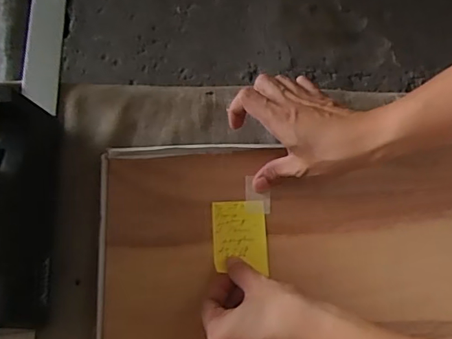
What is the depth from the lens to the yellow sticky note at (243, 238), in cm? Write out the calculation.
Edges: (225, 201), (225, 273)
Real size across the line of sight ≈ 6.9 cm
Size in the image = 273 − 201 = 72 px
Focal length ≈ 490 px
Distance = focal length × real size ÷ size in the image = 490 × 6.9 ÷ 72 = 47.0 cm
